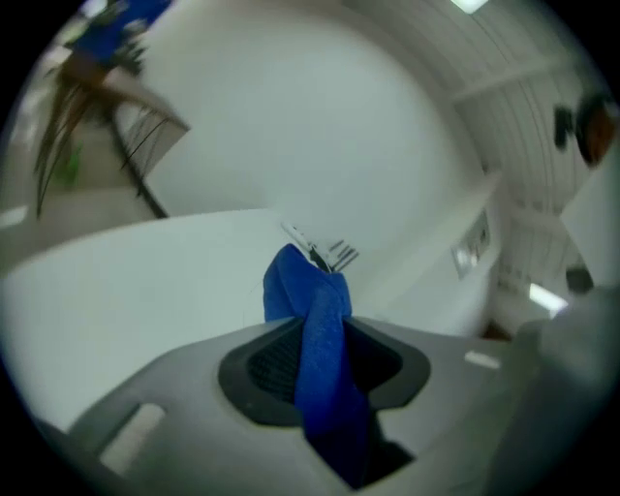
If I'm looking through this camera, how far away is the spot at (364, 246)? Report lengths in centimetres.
104.1 centimetres.
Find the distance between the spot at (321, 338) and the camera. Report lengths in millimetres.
The camera is 95 millimetres from the spot at (321, 338).
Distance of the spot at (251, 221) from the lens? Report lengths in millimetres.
The spot at (251, 221) sits about 535 millimetres away.
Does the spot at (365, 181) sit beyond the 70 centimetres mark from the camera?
yes
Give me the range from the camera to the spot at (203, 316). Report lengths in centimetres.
Maybe 16.1 centimetres.
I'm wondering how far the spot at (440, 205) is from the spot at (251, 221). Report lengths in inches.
roughly 54.3 inches
